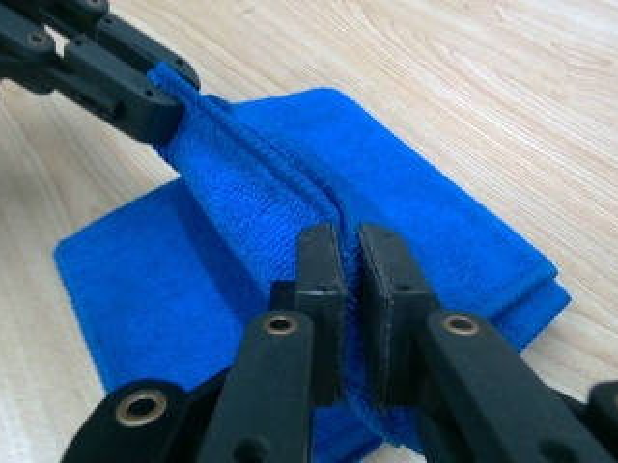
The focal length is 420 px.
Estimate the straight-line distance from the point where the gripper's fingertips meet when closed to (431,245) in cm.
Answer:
5.1

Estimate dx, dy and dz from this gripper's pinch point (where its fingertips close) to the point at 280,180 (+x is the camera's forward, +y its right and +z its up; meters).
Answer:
(0.005, -0.016, 0.021)

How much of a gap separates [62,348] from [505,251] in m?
0.178

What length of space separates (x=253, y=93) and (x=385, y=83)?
82 mm

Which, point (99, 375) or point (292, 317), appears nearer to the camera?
point (292, 317)

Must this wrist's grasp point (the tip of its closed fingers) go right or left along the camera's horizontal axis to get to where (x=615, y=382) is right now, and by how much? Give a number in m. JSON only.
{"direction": "right", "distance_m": 0.033}

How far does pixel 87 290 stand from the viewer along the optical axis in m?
0.168

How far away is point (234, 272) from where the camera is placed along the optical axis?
171mm

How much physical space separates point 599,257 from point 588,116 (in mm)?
92

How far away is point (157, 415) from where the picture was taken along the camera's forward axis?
5.5cm

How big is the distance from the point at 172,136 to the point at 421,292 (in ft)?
0.368

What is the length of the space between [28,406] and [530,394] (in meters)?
0.181

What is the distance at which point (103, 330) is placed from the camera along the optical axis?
158mm

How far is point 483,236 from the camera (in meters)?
0.156

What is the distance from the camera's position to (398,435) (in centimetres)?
8.8

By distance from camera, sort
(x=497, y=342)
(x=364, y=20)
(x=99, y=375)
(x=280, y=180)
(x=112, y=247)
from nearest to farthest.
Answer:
(x=497, y=342), (x=280, y=180), (x=99, y=375), (x=112, y=247), (x=364, y=20)

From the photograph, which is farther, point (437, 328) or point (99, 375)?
point (99, 375)

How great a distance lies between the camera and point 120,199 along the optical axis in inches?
8.70

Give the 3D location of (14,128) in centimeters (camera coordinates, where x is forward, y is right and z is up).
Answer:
(26.7, -18.9, 6.6)

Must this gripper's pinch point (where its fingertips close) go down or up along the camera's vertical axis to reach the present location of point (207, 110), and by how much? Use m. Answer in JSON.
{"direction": "up", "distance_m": 0.045}

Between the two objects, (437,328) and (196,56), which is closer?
(437,328)

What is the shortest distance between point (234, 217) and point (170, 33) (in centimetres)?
26.0

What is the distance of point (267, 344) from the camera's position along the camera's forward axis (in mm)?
64

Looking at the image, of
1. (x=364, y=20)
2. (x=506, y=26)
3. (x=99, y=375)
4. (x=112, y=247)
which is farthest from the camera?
(x=364, y=20)

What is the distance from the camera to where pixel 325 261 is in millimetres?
86

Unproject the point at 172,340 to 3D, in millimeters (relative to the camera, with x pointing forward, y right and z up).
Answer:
(155, -50, -40)

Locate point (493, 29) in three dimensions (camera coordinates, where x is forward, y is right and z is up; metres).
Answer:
(0.280, 0.124, 0.136)
